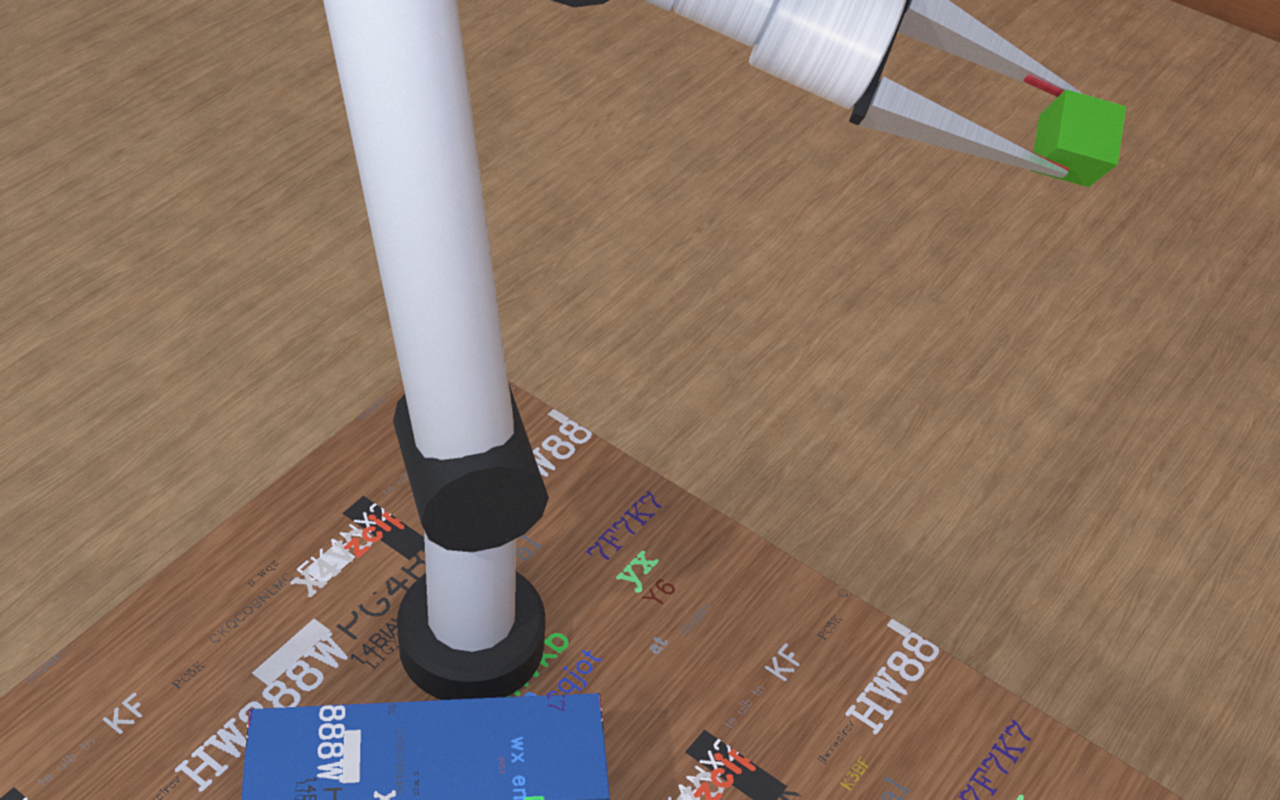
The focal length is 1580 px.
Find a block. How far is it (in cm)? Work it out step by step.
Location: (1081, 136)
Endpoints: (1066, 180), (1090, 96)
Size in pixels = √((1090 - 1066)² + (180 - 96)²) = 87 px
True size ≈ 4.6 cm
Depth = focal length × true size / size in pixels = 1580 × 4.6 / 87 = 83.5 cm
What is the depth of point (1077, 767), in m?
1.010
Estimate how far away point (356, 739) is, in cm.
90.5
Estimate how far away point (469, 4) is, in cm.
270.7
